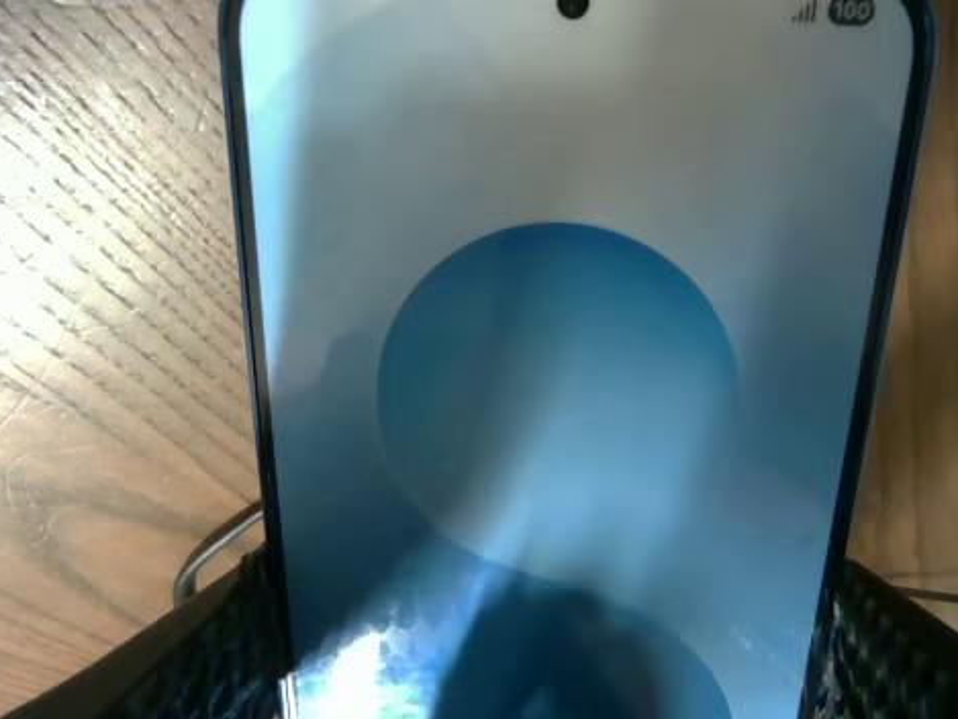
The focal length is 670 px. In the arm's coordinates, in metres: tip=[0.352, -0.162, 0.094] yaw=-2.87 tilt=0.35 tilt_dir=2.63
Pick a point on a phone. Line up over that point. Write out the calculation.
Phone: pixel (570, 186)
Spot straight below the gripper: (548, 603)
Gap right in the image ≈ 0.007 m
Gap up in the image ≈ 0.055 m
Image right, in the arm's axes = (cos(yaw), sin(yaw)) = (cos(-2.87), sin(-2.87)) = (-0.963, -0.268)
Image up, in the arm's axes = (-sin(yaw), cos(yaw)) = (0.268, -0.963)
Move = gap right × image right + gap up × image up = 0.007 × (-0.963, -0.268) + 0.055 × (0.268, -0.963) = (0.008, -0.055) m
Goal = tip + move = (0.352, -0.162) + (0.008, -0.055) = (0.360, -0.217) m
Length of the move = √(0.008² + (-0.055)²) = 0.056 m
Already lined up (within 0.02 m)? 0.056 ≥ 0.02, so no
